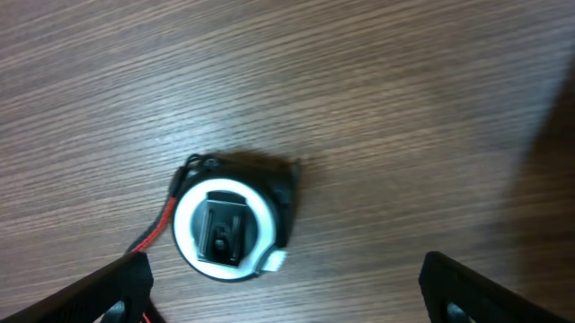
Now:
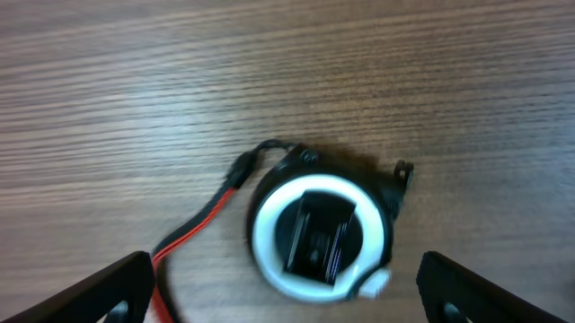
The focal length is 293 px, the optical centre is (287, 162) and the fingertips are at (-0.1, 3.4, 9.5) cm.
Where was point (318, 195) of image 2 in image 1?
[217, 194]
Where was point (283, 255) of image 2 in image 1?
[198, 247]
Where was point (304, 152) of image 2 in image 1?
[207, 161]
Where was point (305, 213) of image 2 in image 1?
[209, 210]
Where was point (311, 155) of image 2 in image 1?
[213, 163]
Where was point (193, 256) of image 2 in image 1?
[157, 257]
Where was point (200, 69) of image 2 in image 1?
[139, 105]
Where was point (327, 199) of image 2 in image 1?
[225, 197]
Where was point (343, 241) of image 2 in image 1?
[239, 230]
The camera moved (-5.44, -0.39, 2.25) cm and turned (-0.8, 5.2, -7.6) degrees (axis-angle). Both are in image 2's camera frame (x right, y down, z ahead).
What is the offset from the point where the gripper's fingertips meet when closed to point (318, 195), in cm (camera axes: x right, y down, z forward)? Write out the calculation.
Match in image 1: (217, 194)
Lens distortion: small
Without the rotation = (217, 194) rotated by (0.8, -5.2, 7.6) degrees = (185, 179)
Shift in x = 185 - 318 = -133 px
Pixels from centre = 185 - 287 = -102 px
Depth = (focal length * move right - pixels from centre * move ahead) / shift = (293 * (-5.44) - (-102) * 2.25) / (-133) = (-1593.92 - (-229.5)) / (-133) = -1364.42 / (-133) = 10.3 cm
Right of the camera = (x - centre x) * depth / focal length = (318 - 287) * 10.3 / 293 = 1.1 cm
Down from the camera = (y - centre y) * depth / focal length = (195 - 162) * 10.3 / 293 = 1.2 cm
From the fingertips = (right, down, depth) - fingertips = (1.1, 1.2, 10.3) - (-0.1, 3.4, 9.5) = (1.2, -2.2, 0.8) cm
If I closed now, would that point be between the fingertips? no
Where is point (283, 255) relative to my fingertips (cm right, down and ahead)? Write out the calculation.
Match in image 1: (198, 247)
Lens distortion: small
Without the rotation = (198, 247) rotated by (0.8, -5.2, 7.6) degrees = (158, 231)
Shift in x = 158 - 283 = -125 px
Pixels from centre = 158 - 287 = -129 px
Depth = (focal length * move right - pixels from centre * move ahead) / shift = (293 * (-5.44) - (-129) * 2.25) / (-125) = (-1593.92 - (-290.25)) / (-125) = -1303.67 / (-125) = 10.4 cm
Right of the camera = (x - centre x) * depth / focal length = (283 - 287) * 10.4 / 293 = -0.1 cm
Down from the camera = (y - centre y) * depth / focal length = (255 - 162) * 10.4 / 293 = 3.3 cm
From the fingertips = (right, down, depth) - fingertips = (-0.1, 3.3, 10.4) - (-0.1, 3.4, 9.5) = (0.0, -0.1, 0.9) cm
If I closed now, would that point be between the fingertips? maybe
